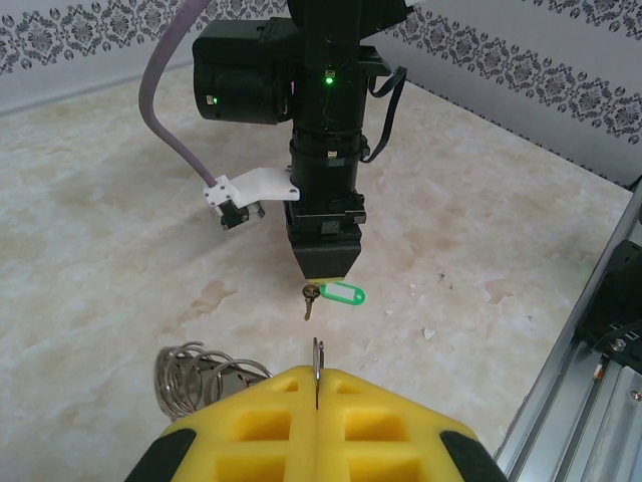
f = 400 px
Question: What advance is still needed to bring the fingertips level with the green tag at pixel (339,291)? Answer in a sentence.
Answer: Projected onto the approach axis, the distance from the fingertips to the green tag at pixel (339,291) comes to 10.5 in.

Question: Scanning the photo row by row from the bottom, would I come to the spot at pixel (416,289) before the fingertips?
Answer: Nope.

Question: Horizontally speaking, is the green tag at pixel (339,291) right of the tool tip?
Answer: Yep.

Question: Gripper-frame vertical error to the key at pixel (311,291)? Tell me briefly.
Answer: Go 5.3 in down.

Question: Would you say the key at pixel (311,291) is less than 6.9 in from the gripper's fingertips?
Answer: Nope.

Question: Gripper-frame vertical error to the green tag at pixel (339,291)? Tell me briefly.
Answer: Move 5.7 in down.

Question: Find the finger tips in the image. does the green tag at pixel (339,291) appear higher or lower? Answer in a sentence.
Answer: The green tag at pixel (339,291) is higher in the image.

